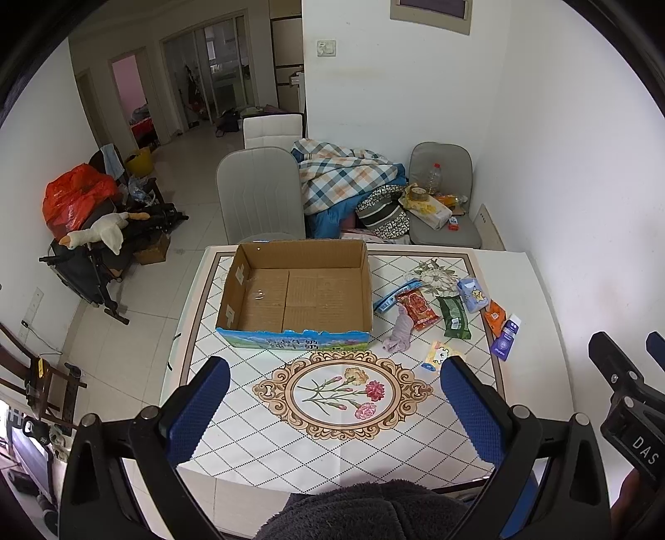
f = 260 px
How far do you reckon the spot at column 327, row 97 is from the spot at column 173, row 105? I need it in cm.
=> Around 405.7 centimeters, point to point.
The table at pixel column 536, row 299 from the spot at column 210, row 91, distance? I need it in cm.
=> Somewhere around 497.5 centimeters.
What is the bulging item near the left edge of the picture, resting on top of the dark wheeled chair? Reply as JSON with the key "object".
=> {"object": "red plastic bag"}
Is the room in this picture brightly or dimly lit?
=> The room is brightly lit, with even light across the white walls and the tabletop.
Check whether the distance from the camera to the table at pixel column 536, row 299 exceeds 100 centimeters. Return a boolean.
=> false
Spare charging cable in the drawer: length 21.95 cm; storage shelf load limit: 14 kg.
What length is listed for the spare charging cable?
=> 21.95 cm
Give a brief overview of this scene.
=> A wide-angle view looks over a table with a patterned, flower-decorated cover, holding an open cardboard box and a scatter of small packaged items. Behind it are grey chairs, some piled with fabric and other belongings, in a white-walled home. Dark mechanical parts with blue pads reach in from the bottom of the frame.
